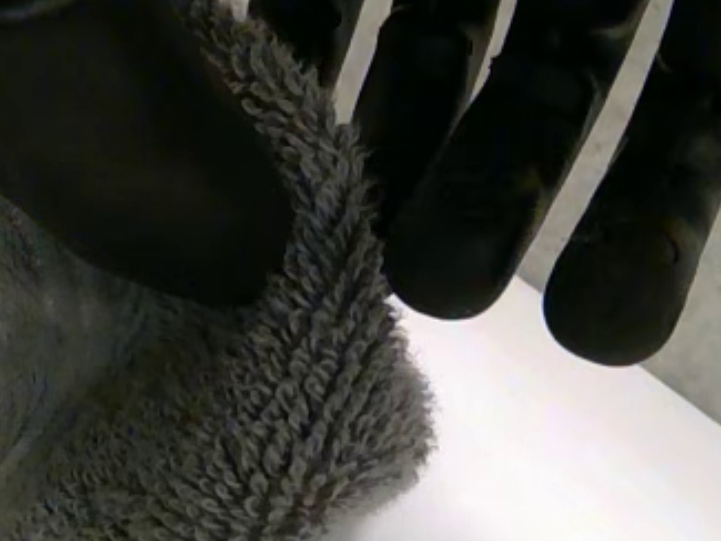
the surface at (493, 471) camera distance: 0.389 m
front-most of the surface at (555, 413), the surface at (551, 519): the surface at (551, 519)
the surface at (555, 413)–the surface at (551, 519) distance: 0.104 m
depth reading for the surface at (602, 457): 0.454 m
camera-to-surface at (509, 437) distance: 0.423 m
the surface at (702, 535) camera range: 0.433 m
